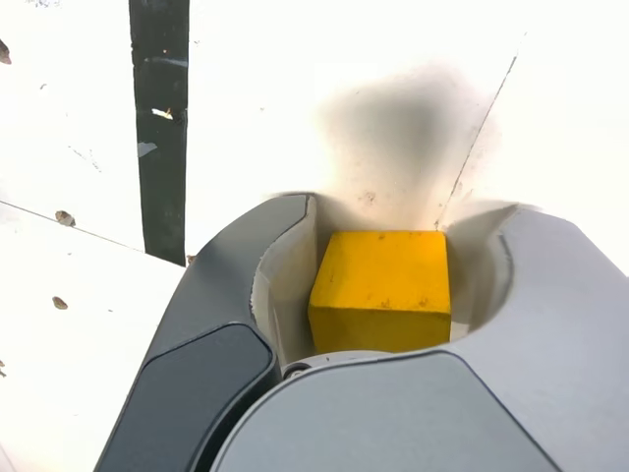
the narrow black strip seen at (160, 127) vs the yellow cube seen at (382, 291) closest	the yellow cube
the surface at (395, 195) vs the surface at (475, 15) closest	the surface at (475, 15)
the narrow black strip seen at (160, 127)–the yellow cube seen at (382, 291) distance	9.6 centimetres
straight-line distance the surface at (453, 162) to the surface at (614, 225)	5.4 centimetres
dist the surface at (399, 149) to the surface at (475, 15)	4.0 centimetres
